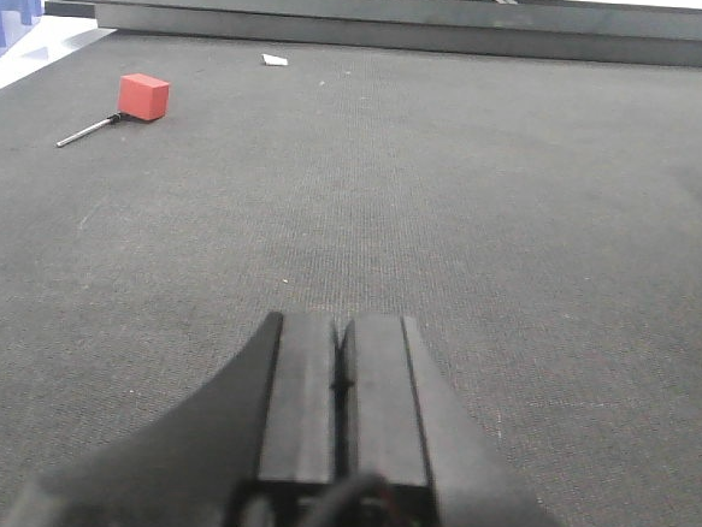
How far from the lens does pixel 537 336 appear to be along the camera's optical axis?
33.6 cm

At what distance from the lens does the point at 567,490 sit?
25.0 centimetres

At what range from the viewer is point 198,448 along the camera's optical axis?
0.239ft

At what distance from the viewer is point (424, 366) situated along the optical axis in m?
0.100

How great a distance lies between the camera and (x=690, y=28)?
0.994 metres

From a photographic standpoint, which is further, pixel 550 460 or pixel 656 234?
pixel 656 234

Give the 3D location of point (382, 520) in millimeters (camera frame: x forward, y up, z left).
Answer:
(74, -31, -4)

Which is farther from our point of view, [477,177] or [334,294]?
[477,177]

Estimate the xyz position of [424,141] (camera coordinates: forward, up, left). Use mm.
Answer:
(600, 124, -74)

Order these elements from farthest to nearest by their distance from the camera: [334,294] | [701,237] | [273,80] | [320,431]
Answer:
1. [273,80]
2. [701,237]
3. [334,294]
4. [320,431]

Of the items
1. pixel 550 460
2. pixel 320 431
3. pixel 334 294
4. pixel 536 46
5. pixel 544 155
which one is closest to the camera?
pixel 320 431

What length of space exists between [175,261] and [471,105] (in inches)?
18.80

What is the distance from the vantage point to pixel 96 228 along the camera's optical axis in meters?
0.392

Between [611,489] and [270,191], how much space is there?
1.015ft

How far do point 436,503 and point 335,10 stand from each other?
1.011 m

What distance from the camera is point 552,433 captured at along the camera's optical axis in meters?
0.276

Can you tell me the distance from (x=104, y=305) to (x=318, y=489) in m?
0.279

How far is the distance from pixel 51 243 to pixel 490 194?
33.2 cm

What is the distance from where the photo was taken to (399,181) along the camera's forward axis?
1.661ft

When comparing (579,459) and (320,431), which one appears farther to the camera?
(579,459)

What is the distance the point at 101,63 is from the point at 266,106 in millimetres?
286

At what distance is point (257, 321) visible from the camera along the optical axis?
0.325 m

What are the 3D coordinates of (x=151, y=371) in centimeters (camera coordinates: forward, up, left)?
(28.2, -5.1, 9.4)
